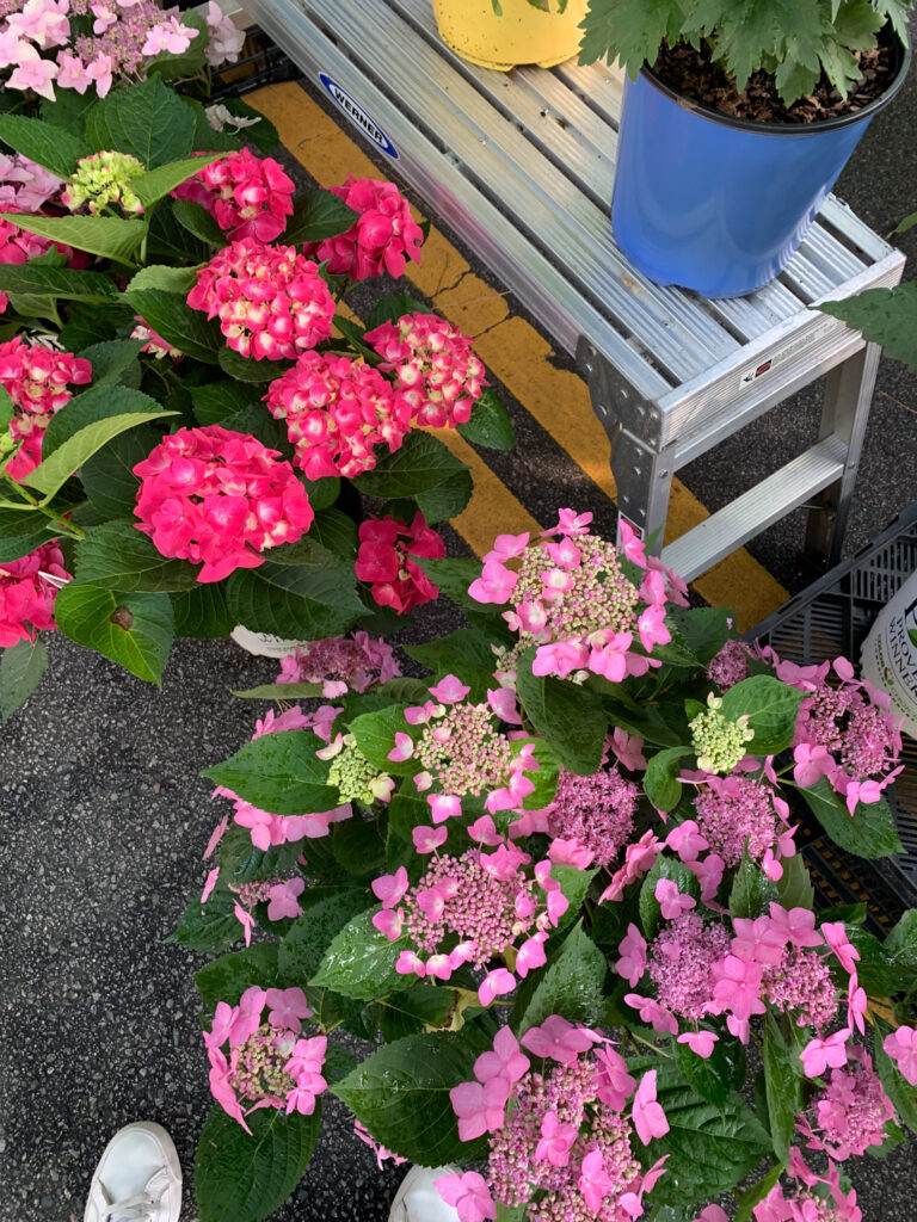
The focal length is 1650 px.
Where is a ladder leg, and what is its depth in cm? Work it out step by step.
Location: (853, 434)
Edge pixels: (823, 566), (867, 344)
Size in pixels = sqrt((867 - 823)^2 + (566 - 344)^2) = 226 px
Physical size ≈ 28.2 cm
Distance from the camera = focal length * physical size / size in pixels = 1650 * 28.2 / 226 = 205.9 cm
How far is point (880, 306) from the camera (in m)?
1.387
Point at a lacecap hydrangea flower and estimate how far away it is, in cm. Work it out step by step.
Location: (578, 600)
Edge pixels: (482, 573), (666, 627)
Size in pixels = sqrt((666 - 482)^2 + (627 - 573)^2) = 192 px
Physical size ≈ 16.0 cm
Distance from the camera = focal length * physical size / size in pixels = 1650 * 16.0 / 192 = 137.5 cm
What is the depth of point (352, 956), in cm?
138.5
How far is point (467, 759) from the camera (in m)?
1.359
